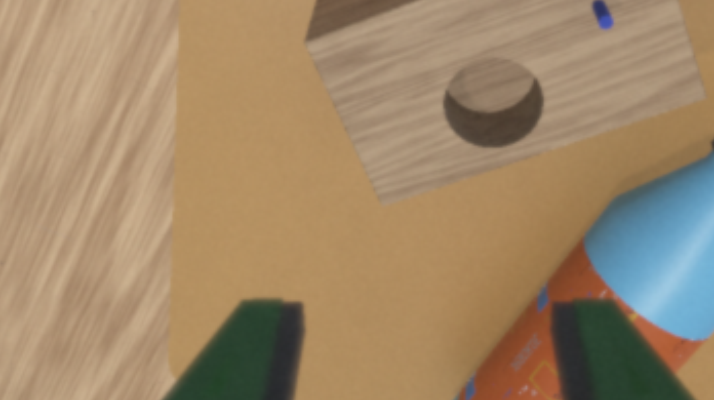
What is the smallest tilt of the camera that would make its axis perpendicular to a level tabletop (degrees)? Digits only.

31

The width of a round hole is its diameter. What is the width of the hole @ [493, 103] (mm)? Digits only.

33

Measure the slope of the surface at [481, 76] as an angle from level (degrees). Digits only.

0

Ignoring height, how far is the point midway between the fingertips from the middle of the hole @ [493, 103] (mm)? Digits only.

84

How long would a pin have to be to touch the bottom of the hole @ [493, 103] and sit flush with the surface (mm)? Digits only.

28

